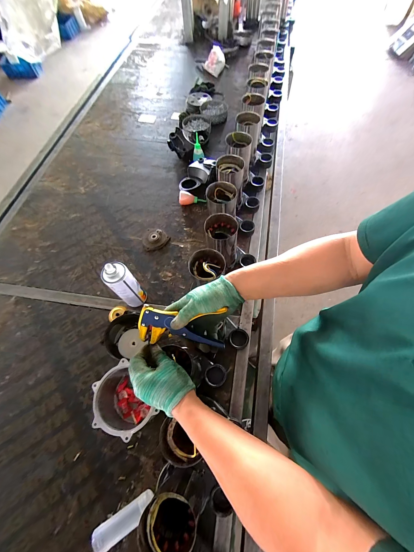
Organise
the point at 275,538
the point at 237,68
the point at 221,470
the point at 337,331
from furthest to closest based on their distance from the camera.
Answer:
1. the point at 237,68
2. the point at 337,331
3. the point at 221,470
4. the point at 275,538

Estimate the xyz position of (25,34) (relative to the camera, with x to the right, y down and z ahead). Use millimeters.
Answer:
(-394, -524, 551)

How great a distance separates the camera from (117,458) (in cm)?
50.1

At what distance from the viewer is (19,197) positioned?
945mm

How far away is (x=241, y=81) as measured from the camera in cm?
123.6

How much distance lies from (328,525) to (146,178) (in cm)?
106.6

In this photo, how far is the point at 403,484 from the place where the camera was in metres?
0.16

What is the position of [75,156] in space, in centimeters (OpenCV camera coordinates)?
(-56.9, -51.4, 104.1)

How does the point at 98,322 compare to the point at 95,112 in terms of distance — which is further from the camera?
the point at 95,112

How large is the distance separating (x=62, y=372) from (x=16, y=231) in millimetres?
572

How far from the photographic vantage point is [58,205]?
908mm

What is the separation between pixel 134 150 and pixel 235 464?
46.48 inches

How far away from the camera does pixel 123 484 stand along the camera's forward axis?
1.569 feet

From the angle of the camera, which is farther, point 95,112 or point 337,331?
point 95,112

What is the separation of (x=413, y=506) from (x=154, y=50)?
203.4 centimetres

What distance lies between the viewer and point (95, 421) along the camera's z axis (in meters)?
0.48

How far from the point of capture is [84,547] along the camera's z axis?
435 millimetres

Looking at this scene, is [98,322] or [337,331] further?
[98,322]

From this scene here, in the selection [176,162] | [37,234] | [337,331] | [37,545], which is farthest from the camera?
[176,162]

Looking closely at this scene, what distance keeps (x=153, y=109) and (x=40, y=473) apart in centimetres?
144.8

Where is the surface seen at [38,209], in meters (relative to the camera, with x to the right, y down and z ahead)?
(-0.639, -0.244, 0.900)

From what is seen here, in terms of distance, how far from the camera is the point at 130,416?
0.53m

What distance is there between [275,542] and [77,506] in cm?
51.2
